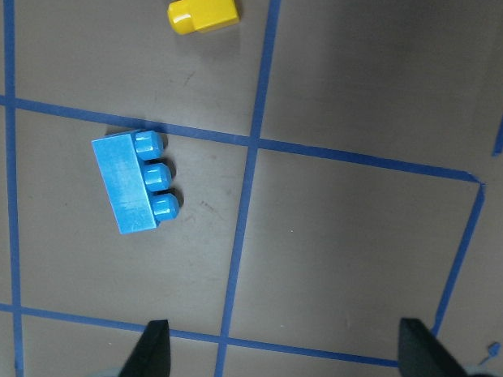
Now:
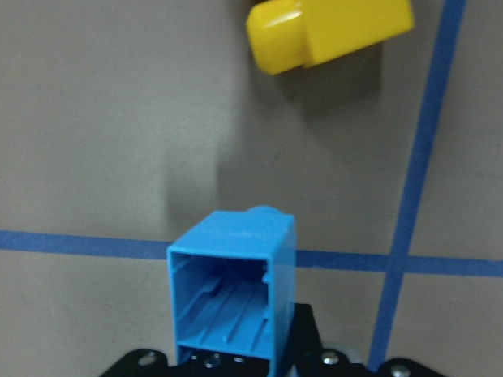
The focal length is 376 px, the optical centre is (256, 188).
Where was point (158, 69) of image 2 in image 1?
[130, 29]
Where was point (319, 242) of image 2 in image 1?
[211, 126]
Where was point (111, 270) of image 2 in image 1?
[104, 132]
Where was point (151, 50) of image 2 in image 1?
[126, 19]
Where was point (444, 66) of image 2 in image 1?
[273, 35]
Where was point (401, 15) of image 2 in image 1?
[233, 9]
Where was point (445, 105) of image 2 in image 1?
[274, 56]
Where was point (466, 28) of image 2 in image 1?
[283, 16]
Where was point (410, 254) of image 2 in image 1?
[260, 137]
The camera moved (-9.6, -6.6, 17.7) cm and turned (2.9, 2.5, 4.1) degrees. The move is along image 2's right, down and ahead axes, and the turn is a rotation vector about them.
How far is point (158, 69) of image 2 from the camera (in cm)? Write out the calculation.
In image 1: (130, 29)
Lens distortion: small
With the camera's turn undone = (130, 29) rotated by (-2.9, -2.5, -4.1) degrees = (104, 58)
Parallax in x = 104 - 158 = -54 px
Pixels from centre = 104 - 256 = -152 px
Depth = (focal length · move right - pixels from centre · move ahead) / parallax = (376 · (-9.6) - (-152) · 17.7) / (-54) = (-3609.6 - (-2690.4)) / (-54) = -919.2 / (-54) = 17.0 cm
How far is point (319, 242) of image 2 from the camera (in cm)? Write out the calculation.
In image 1: (211, 126)
Lens distortion: small
With the camera's turn undone = (211, 126) rotated by (-2.9, -2.5, -4.1) degrees = (191, 149)
Parallax in x = 191 - 319 = -128 px
Pixels from centre = 191 - 256 = -65 px
Depth = (focal length · move right - pixels from centre · move ahead) / parallax = (376 · (-9.6) - (-65) · 17.7) / (-128) = (-3609.6 - (-1150.5)) / (-128) = -2459.1 / (-128) = 19.2 cm
